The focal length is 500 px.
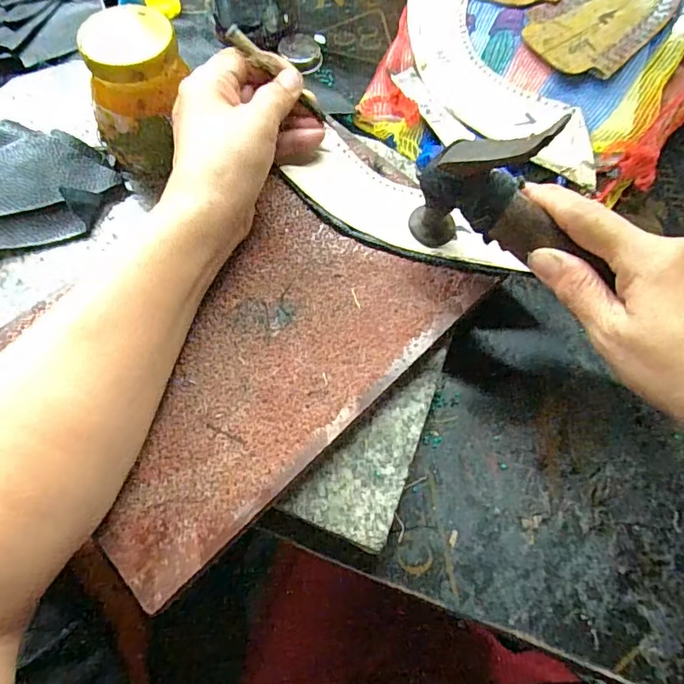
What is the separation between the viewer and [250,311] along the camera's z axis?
295 millimetres

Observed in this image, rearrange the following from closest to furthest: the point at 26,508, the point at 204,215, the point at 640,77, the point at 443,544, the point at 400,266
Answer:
the point at 26,508 → the point at 204,215 → the point at 443,544 → the point at 400,266 → the point at 640,77

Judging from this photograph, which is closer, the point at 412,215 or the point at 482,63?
the point at 412,215

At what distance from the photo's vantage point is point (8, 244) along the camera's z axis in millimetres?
326

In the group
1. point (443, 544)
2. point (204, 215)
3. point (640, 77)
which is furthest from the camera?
point (640, 77)

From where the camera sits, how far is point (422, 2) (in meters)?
0.442

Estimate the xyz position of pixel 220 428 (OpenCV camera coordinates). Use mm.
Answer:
(-65, 46, 267)

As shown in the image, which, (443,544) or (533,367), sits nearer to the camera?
(443,544)

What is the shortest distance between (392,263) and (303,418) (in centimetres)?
11.3

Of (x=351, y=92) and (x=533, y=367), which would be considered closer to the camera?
(x=533, y=367)

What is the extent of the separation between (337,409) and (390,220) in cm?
12.8

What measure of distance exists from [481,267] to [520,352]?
0.066m

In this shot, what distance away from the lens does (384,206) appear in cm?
32.5

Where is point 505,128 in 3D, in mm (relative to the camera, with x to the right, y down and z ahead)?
(126, -165, 386)

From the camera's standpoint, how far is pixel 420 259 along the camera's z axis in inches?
12.41

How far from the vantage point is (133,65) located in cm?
28.0

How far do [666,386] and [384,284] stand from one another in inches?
6.04

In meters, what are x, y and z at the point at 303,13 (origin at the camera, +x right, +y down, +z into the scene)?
(-0.037, -0.312, 0.469)

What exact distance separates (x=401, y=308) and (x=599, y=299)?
0.349 ft

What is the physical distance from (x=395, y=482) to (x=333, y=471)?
3.5 cm

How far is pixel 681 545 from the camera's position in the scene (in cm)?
28.8

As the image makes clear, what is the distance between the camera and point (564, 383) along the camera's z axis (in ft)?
1.072

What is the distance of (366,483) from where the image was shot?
280 mm
